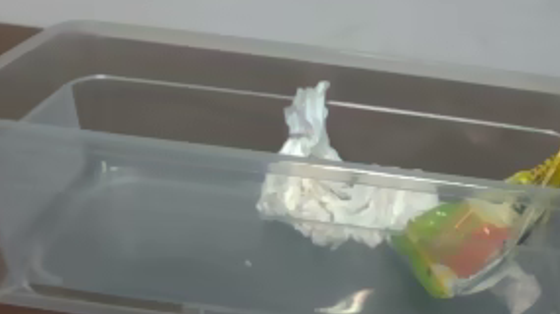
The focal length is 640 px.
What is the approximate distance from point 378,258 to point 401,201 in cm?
3.6

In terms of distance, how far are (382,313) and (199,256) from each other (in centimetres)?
9.3

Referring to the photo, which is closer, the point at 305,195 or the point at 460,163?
the point at 305,195

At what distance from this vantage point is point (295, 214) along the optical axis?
0.944 ft

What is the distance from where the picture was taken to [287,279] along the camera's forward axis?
312 mm

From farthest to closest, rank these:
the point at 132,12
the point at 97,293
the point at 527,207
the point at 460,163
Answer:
1. the point at 132,12
2. the point at 460,163
3. the point at 97,293
4. the point at 527,207

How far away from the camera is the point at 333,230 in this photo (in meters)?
0.289

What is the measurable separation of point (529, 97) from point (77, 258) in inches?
10.28

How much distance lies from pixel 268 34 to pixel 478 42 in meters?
0.202

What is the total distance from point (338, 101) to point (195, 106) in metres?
0.090

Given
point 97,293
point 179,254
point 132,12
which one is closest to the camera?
point 179,254

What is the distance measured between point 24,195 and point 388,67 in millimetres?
203

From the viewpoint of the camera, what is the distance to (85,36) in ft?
1.298

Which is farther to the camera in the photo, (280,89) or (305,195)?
(280,89)

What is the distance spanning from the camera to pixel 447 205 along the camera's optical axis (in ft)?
0.869

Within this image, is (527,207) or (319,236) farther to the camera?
(319,236)

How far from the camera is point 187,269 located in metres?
0.322

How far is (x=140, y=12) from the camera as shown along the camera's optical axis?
25.84 inches

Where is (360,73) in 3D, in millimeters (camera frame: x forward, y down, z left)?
(379, -50, -49)

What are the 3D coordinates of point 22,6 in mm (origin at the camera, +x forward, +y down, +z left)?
(689, -150, 253)

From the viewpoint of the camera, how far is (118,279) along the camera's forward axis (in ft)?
1.099

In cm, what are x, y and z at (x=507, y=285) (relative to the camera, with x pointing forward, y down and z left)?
(28.4, 6.0, -10.6)

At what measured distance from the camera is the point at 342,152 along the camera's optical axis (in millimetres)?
398
